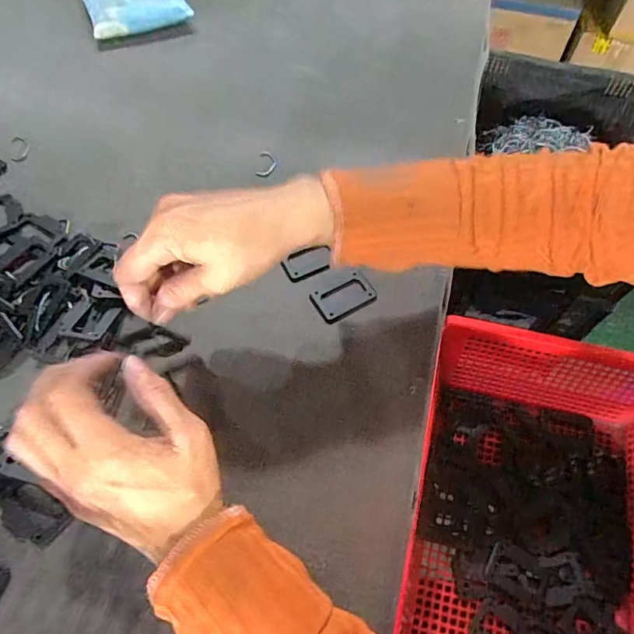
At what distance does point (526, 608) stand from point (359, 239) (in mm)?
345

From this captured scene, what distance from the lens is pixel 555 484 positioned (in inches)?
16.73

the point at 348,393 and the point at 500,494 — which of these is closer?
the point at 348,393

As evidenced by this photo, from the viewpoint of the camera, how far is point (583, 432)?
45.5 centimetres

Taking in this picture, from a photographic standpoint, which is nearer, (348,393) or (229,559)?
(229,559)

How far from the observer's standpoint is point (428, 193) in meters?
0.28

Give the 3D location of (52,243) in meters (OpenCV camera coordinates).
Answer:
(-0.234, -0.065, 0.428)

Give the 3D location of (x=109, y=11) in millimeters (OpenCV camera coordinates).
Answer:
(-250, -371, 586)

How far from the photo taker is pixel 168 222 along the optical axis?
268 millimetres

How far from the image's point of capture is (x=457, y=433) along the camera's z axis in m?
0.46

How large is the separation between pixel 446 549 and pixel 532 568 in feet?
0.25

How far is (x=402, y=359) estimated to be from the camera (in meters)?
0.37

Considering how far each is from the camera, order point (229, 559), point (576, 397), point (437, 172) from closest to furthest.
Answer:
point (229, 559), point (437, 172), point (576, 397)

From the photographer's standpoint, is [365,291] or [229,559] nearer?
[229,559]

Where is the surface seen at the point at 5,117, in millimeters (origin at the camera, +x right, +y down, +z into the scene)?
(-333, -214, 523)

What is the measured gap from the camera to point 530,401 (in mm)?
469

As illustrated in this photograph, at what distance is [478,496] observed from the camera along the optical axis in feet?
1.40

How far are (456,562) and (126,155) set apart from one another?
0.51 m

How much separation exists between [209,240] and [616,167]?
0.25 meters

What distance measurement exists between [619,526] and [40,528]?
46.6 cm

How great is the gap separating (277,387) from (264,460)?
57 millimetres

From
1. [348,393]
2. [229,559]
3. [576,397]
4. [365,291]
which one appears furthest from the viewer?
[576,397]

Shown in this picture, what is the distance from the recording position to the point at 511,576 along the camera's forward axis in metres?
0.39
